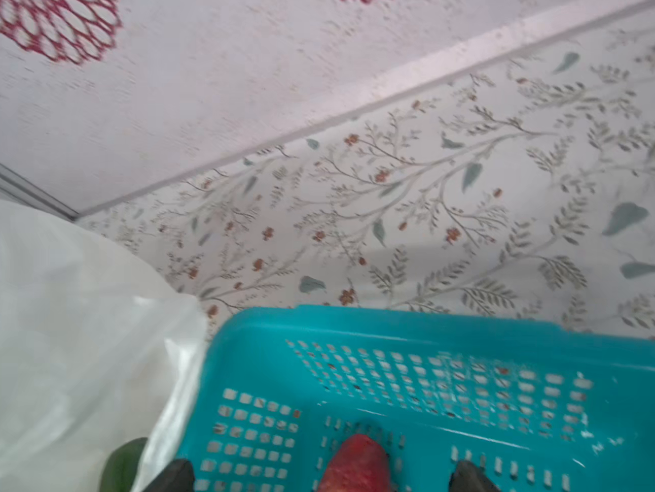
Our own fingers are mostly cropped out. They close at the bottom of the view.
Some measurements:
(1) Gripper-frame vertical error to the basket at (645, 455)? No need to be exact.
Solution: 5 cm down.
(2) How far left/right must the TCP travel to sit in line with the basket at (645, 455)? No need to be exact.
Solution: 15 cm to the right.
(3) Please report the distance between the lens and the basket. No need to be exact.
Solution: About 15 cm.
